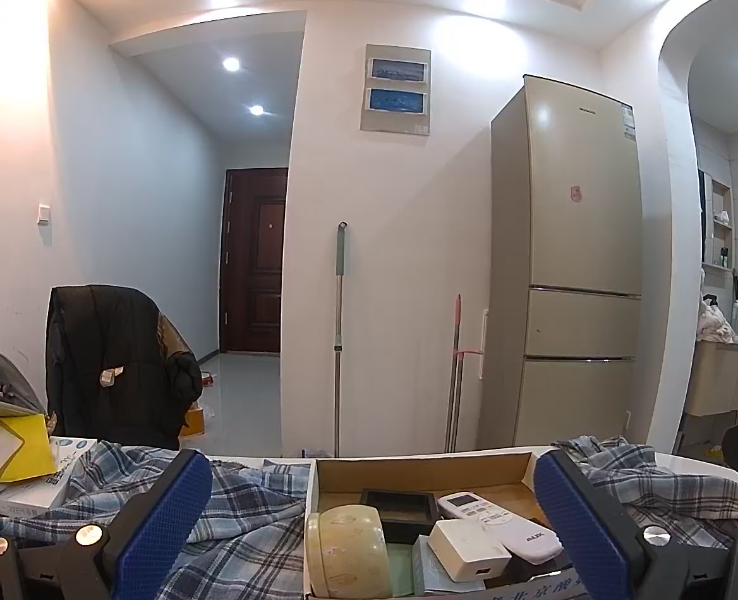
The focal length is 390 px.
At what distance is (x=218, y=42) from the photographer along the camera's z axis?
78.04 inches

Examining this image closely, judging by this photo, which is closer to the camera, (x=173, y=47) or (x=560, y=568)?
(x=560, y=568)

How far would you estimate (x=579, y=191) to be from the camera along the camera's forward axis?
1.240 m

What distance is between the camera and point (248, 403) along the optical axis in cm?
270.9

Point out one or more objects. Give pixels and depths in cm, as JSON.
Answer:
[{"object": "white adapter", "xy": [467, 549], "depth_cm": 21.8}, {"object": "black jacket", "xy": [115, 373], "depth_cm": 116.9}, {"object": "fridge", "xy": [570, 265], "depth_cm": 125.9}, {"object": "black tray", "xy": [396, 505], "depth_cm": 31.7}, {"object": "white remote", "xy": [496, 522], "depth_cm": 26.1}]

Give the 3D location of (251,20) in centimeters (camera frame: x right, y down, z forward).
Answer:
(-65.4, -159.7, 170.4)

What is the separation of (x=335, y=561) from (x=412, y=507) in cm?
14.7

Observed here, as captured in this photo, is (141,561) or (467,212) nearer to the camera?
(141,561)

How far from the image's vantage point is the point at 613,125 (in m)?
1.223

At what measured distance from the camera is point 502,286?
1556 mm

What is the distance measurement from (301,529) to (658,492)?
361 millimetres

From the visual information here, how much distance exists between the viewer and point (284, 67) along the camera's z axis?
2.431 metres

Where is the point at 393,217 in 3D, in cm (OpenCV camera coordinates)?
(10.8, -37.1, 172.5)

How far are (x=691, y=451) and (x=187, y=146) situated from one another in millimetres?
4720

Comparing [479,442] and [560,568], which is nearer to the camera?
[560,568]

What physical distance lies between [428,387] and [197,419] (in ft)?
4.485

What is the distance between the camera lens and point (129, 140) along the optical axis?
2.148 meters

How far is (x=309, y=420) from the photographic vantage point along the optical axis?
174.7 centimetres
